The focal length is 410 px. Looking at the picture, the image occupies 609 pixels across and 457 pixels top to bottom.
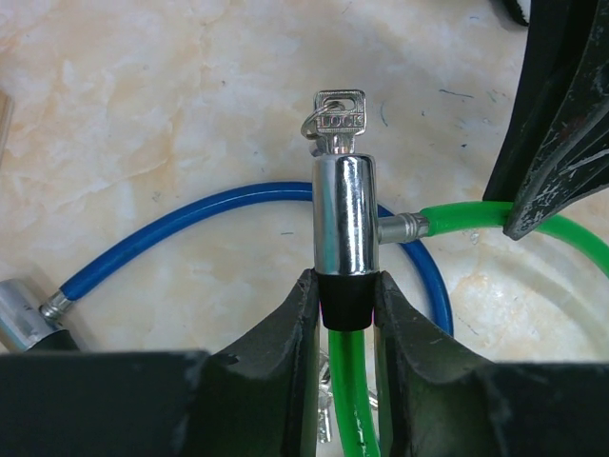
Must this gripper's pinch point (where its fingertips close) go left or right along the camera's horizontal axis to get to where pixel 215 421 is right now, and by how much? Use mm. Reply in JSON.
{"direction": "left", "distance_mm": 26}

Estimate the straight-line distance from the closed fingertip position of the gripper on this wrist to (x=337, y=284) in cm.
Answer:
1.8

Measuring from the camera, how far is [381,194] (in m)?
0.262

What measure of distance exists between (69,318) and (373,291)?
0.194 m

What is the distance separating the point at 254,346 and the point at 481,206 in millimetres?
121

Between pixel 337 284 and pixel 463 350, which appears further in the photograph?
pixel 337 284

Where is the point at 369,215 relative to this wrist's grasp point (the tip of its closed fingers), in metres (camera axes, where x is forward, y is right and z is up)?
(-0.015, 0.005, 0.024)

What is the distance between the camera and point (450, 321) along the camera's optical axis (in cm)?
23.8

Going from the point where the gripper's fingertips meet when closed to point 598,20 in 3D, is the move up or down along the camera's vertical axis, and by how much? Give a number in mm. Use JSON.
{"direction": "up", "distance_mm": 78}

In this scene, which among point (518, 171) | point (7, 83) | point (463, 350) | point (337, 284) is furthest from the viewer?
point (7, 83)

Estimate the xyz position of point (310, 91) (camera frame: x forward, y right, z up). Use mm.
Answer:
(278, 5, 92)

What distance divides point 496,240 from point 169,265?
204 millimetres

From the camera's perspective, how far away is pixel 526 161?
0.509ft

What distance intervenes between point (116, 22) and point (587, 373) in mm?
334

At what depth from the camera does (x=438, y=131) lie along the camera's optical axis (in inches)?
10.67

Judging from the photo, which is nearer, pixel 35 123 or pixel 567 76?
pixel 567 76

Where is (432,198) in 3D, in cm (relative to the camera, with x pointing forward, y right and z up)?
(26.1, 8.4, 2.0)

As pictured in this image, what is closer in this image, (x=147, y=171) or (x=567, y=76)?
(x=567, y=76)

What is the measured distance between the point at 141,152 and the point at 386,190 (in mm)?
157

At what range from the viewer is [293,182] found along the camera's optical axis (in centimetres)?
25.7

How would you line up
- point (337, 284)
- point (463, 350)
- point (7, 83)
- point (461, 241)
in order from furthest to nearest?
point (7, 83) → point (461, 241) → point (337, 284) → point (463, 350)

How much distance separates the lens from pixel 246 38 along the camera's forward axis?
287mm

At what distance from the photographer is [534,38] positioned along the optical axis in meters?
0.134

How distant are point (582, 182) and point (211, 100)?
0.726 ft

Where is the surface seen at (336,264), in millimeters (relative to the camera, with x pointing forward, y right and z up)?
(132, 10, -11)

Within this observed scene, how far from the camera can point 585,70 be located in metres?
0.117

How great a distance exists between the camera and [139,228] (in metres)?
0.258
